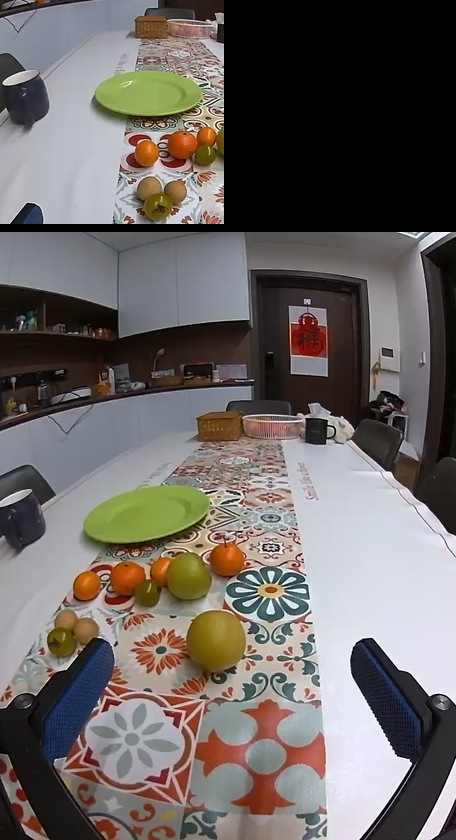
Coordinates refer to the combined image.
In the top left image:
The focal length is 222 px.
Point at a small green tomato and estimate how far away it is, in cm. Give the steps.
Pixel: (157, 206)
Opposite edges: (144, 214), (171, 200)
Apparent span = √((171 − 144)² + (214 − 200)²) = 30 px
Actual span ≈ 3.1 cm
Depth = focal length × actual span ÷ apparent span = 222 × 3.1 ÷ 30 = 22.9 cm
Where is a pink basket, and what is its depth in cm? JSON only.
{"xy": [190, 28], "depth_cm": 98.2}
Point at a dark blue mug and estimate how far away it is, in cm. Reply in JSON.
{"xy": [26, 96], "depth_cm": 34.8}
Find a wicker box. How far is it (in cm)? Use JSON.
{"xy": [151, 27], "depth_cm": 96.7}
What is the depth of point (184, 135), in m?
0.293
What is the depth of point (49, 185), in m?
0.271
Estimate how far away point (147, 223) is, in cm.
22.6
